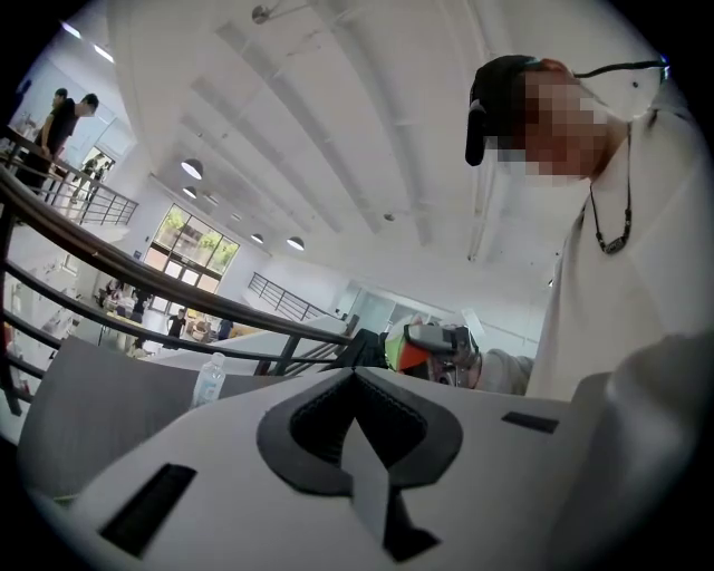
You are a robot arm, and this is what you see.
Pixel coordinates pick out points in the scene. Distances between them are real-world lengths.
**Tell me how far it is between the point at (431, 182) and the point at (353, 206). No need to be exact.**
The distance is about 216 centimeters.

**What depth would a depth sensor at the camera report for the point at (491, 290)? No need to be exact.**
299 centimeters.

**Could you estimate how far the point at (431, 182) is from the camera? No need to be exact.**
It's roughly 239 centimeters from the lens.

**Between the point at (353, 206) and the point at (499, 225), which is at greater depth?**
The point at (353, 206), I'd say.

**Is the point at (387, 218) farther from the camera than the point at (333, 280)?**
No

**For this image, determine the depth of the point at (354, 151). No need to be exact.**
I'd estimate 253 centimeters.

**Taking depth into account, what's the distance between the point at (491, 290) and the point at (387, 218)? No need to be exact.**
Straight line: 266 centimeters.

